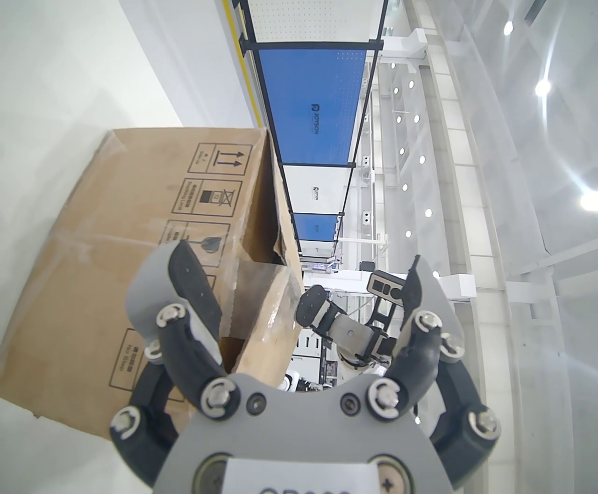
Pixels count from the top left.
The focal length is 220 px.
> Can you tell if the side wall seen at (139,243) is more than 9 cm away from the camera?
Yes
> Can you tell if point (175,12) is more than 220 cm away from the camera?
No
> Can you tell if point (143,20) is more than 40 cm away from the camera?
Yes
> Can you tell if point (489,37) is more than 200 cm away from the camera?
Yes
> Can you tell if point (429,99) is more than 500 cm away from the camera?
Yes
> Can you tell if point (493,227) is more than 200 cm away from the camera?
Yes
